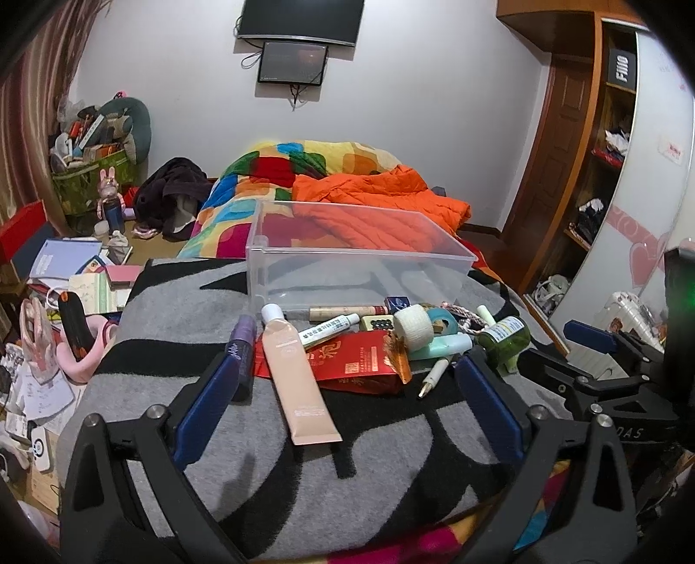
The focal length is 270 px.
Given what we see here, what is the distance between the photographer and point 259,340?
225 mm

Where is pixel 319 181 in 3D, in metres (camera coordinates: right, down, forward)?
(-0.083, -0.291, 0.744)

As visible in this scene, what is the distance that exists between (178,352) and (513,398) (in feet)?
0.78

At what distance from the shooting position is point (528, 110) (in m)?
1.62

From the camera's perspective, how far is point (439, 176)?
1.94 metres

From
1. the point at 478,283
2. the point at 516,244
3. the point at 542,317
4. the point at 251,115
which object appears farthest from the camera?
the point at 516,244

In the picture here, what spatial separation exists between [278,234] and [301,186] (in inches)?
16.88

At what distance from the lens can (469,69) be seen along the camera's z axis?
4.524ft

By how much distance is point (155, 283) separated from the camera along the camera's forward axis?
26.3 cm

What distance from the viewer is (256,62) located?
46.05 inches

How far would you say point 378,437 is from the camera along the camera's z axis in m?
0.17

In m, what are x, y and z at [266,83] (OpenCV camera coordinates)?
(-0.511, -1.228, 1.281)

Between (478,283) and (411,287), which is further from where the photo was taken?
(478,283)

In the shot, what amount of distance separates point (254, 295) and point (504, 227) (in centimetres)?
269.1

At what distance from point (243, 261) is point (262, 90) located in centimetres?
156.7

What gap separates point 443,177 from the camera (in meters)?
1.95

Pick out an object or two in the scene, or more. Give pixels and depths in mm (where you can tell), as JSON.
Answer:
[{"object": "grey blanket", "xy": [174, 313], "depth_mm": 229}, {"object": "peach tube", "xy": [296, 373], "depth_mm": 185}, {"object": "clear bin", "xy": [361, 260]}]

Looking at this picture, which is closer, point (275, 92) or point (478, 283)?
point (478, 283)
